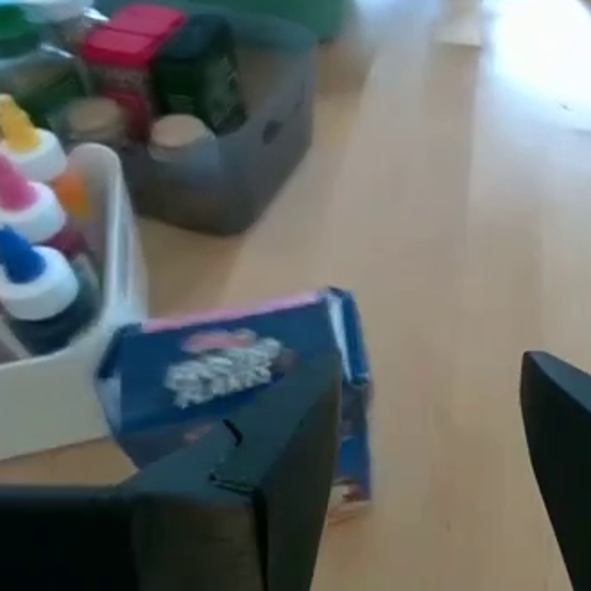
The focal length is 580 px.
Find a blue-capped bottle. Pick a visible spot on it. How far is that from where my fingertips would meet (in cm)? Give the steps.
Where the fingertips would meet: pixel (429, 375), depth ≈ 11.0 cm
Blue-capped bottle: pixel (45, 298), depth ≈ 22.5 cm
Forward = object depth − fingertip depth = 22.5 − 11.0 = 11.5 cm
Right of the fingertips ≈ -13.9 cm
Down from the fingertips ≈ -1.0 cm
Total distance = √(forward² + right² + down²) = √(11.5² + (-13.9)² + (-1.0)²) = 18.1 cm
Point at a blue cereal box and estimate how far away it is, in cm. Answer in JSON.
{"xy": [188, 368], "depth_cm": 16.7}
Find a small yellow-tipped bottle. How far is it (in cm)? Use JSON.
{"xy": [31, 145], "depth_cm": 27.4}
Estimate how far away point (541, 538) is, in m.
0.260
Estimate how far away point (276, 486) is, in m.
0.065
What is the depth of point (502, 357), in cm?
32.1
